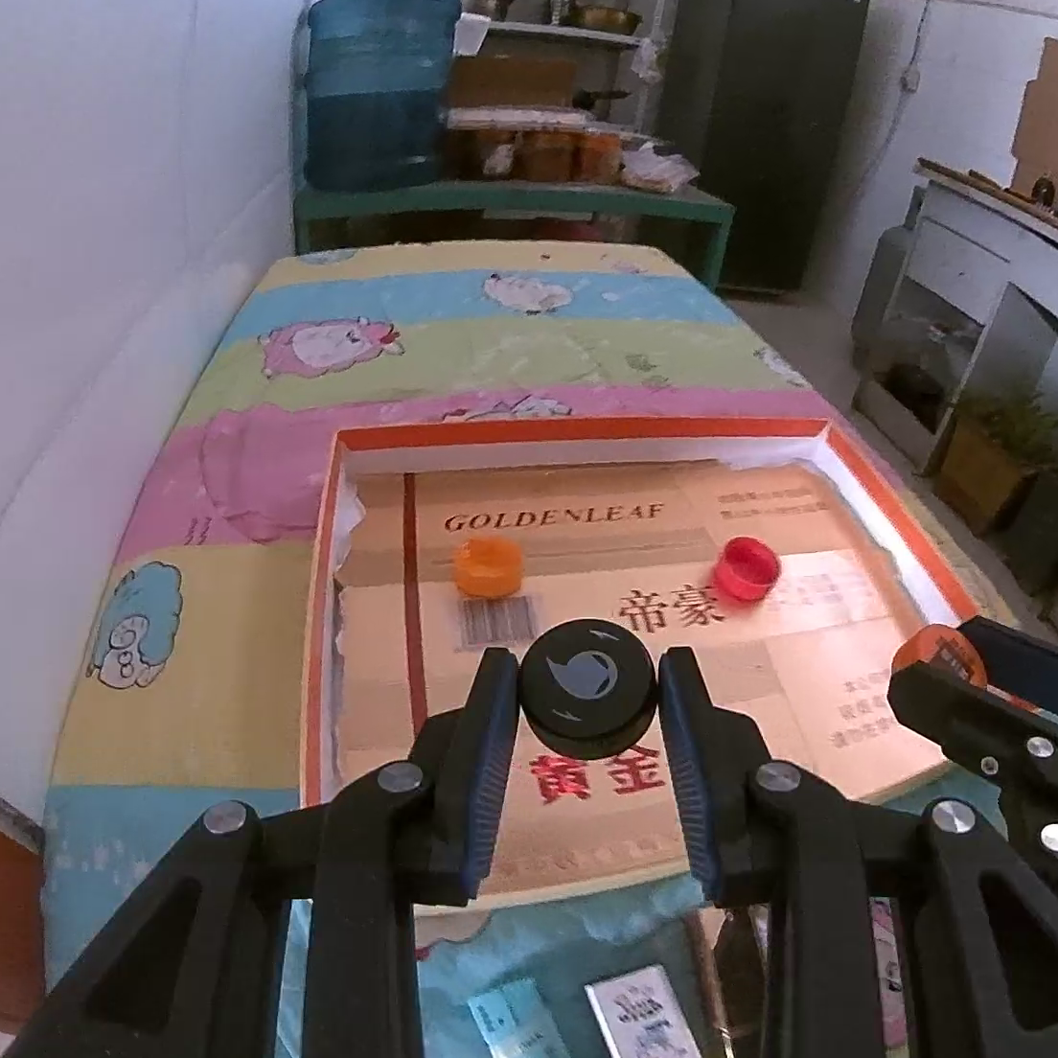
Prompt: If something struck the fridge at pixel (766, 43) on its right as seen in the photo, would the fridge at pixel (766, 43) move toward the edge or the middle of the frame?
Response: the middle

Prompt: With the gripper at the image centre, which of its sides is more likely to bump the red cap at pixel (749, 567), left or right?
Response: right

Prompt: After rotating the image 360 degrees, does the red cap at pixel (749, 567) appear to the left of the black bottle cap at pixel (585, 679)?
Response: no

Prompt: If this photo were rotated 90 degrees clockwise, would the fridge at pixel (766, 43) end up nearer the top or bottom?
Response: bottom

